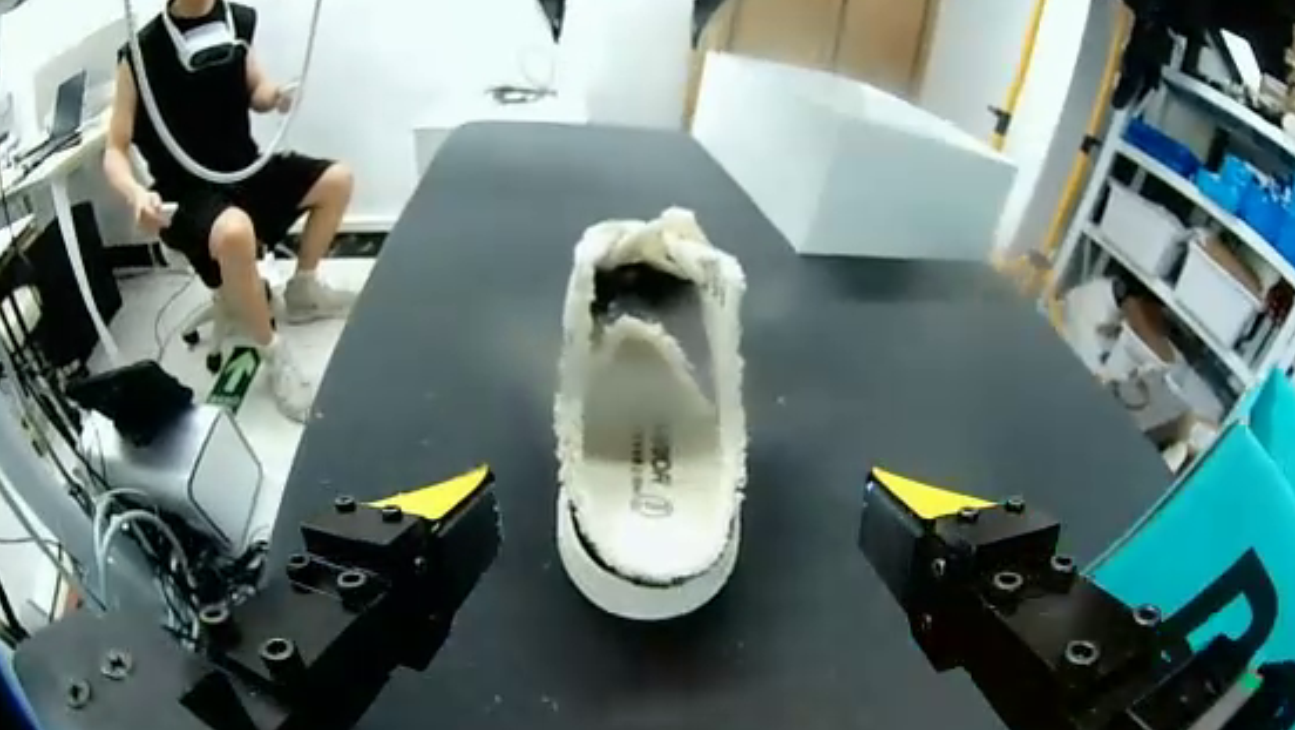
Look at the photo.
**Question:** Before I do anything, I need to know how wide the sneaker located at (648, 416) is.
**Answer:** About 8.0 cm

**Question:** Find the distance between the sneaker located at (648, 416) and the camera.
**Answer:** About 22.2 cm

